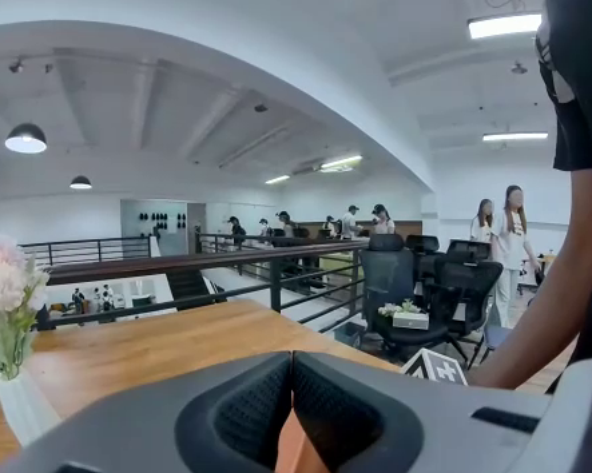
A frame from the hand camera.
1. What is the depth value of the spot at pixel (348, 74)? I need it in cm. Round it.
It's about 218cm away.
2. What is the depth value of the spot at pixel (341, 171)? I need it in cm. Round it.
It's about 659cm away.
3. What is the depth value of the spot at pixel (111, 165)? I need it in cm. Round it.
It's about 478cm away.
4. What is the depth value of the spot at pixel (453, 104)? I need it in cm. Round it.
It's about 318cm away.
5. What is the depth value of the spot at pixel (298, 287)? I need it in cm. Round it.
It's about 392cm away.
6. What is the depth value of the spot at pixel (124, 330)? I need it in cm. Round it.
It's about 57cm away.
